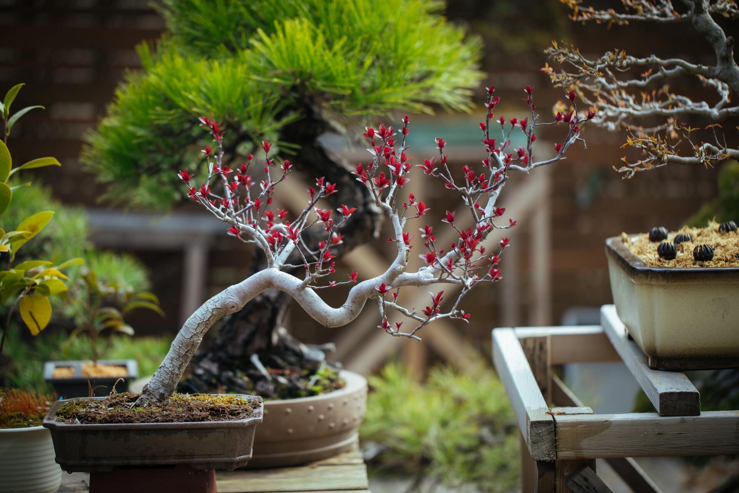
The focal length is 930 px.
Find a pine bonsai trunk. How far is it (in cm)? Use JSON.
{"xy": [276, 302], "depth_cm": 143.8}
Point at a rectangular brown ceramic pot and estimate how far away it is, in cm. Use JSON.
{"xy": [153, 443], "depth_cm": 101.3}
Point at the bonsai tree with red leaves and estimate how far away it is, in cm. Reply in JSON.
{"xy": [326, 222], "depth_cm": 101.1}
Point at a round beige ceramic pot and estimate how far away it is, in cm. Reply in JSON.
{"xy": [310, 426], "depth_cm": 129.5}
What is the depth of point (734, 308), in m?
1.048
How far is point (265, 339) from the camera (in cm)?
145.6
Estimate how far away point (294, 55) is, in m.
1.244
